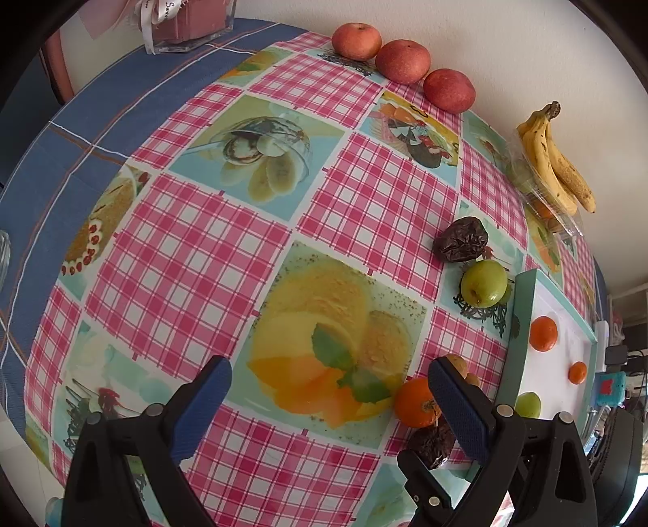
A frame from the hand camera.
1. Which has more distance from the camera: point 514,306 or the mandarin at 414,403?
point 514,306
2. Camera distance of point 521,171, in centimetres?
~22.9 centimetres
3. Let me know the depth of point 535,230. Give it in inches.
~10.0 inches
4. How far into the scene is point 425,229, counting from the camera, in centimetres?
~20.0 centimetres
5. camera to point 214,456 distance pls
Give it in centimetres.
~11.9 centimetres
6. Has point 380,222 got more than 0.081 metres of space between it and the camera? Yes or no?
yes
